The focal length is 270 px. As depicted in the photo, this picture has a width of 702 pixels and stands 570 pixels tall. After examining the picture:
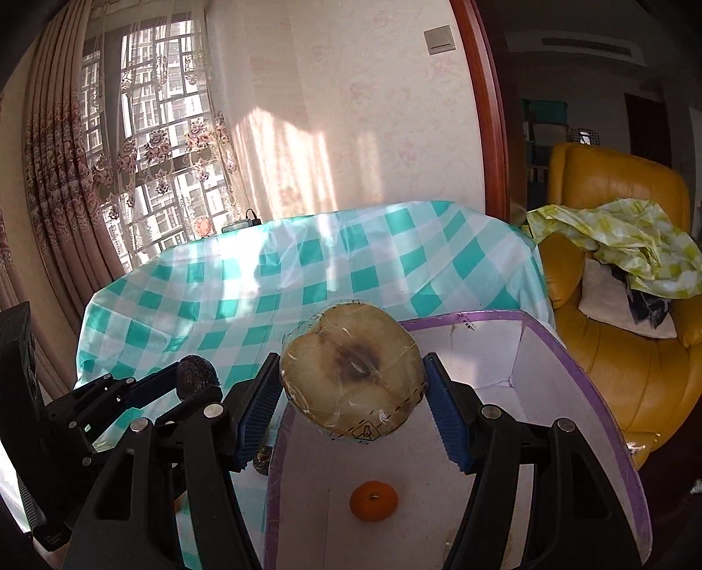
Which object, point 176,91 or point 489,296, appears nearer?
point 489,296

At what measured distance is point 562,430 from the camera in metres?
0.057

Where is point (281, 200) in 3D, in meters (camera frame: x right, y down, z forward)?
(-0.303, -0.385, 1.075)

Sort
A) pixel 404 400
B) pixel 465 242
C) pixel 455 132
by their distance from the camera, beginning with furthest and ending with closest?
pixel 455 132, pixel 465 242, pixel 404 400

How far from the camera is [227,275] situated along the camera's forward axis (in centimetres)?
64.6

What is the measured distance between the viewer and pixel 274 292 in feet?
2.059

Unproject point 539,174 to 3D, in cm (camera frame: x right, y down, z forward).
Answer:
(247.0, -154.3, 270.5)

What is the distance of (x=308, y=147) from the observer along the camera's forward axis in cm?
107.4

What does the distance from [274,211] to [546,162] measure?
3659 millimetres

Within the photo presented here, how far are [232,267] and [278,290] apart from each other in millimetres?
148

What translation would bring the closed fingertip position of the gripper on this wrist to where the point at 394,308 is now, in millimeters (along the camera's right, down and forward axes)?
(78, -4, 375)

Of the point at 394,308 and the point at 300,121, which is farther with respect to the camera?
the point at 300,121

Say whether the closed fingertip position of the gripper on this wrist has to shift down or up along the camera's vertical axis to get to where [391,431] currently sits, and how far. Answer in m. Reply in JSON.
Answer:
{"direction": "down", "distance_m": 0.020}

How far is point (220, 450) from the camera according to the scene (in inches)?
2.39

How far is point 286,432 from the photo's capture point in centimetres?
19.0

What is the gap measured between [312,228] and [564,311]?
2.597 feet

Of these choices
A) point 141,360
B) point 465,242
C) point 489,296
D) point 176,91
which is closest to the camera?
point 489,296

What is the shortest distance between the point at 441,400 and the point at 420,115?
2.745ft

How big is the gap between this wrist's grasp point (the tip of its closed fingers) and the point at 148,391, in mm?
152

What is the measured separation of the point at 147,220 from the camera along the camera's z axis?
1078 mm

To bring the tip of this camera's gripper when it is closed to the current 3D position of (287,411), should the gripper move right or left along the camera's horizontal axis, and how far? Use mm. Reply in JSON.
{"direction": "left", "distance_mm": 56}

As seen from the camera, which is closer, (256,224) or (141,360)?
(141,360)

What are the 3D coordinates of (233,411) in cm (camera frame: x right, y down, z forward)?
(-4.0, 4.0, 7.8)

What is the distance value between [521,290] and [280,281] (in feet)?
1.701

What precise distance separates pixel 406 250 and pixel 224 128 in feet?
3.864

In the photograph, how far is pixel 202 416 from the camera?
2.72 inches

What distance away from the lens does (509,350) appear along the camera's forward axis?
0.281m
